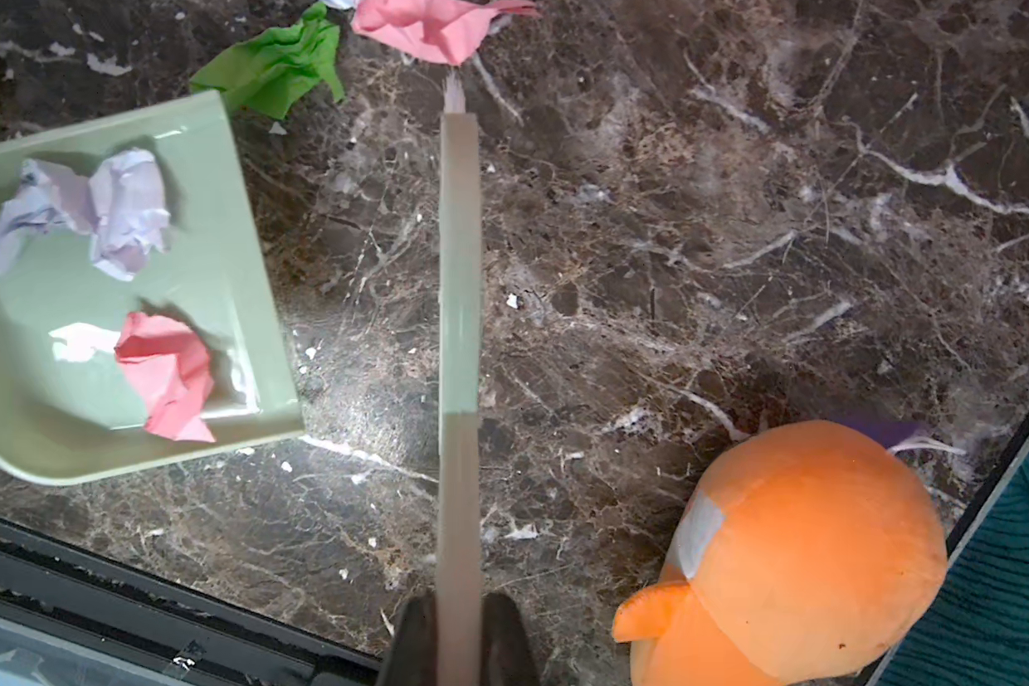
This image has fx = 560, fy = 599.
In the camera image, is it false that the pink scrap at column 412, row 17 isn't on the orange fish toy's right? no
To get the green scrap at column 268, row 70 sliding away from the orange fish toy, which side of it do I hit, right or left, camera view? right
